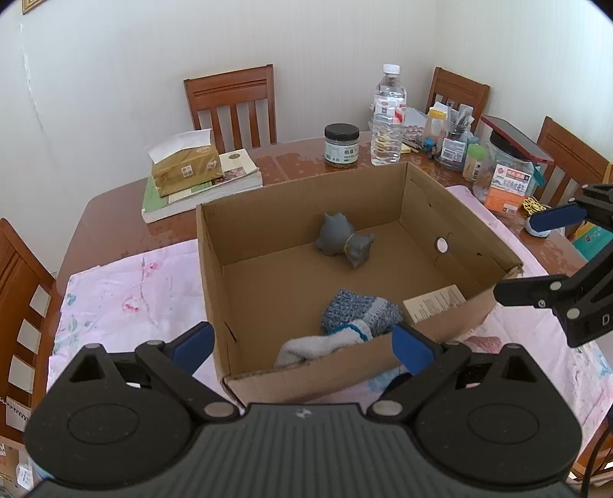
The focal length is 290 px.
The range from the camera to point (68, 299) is 13 in.
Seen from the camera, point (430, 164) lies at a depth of 23 in.
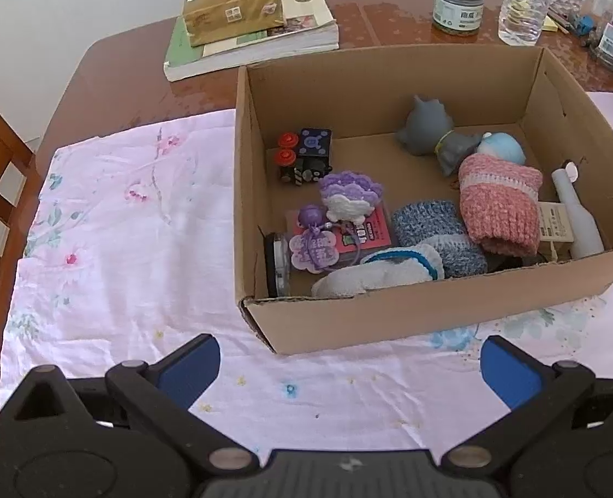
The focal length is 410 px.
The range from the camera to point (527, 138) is 15 in.
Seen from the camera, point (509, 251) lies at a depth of 11 in.
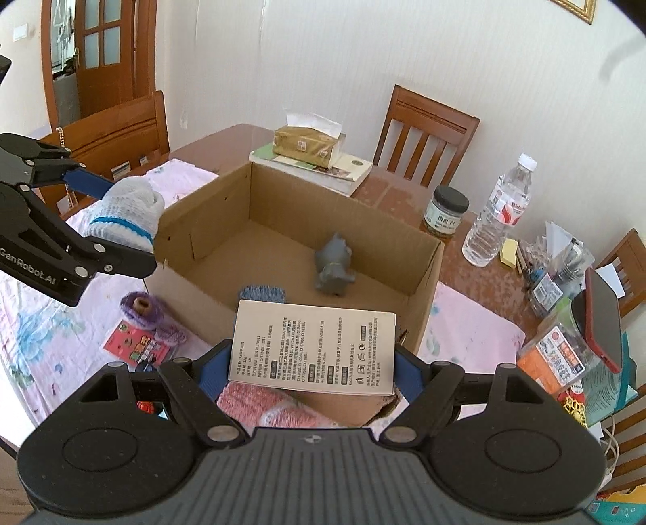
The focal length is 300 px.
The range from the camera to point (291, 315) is 5 in.
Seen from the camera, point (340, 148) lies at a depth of 24 in.
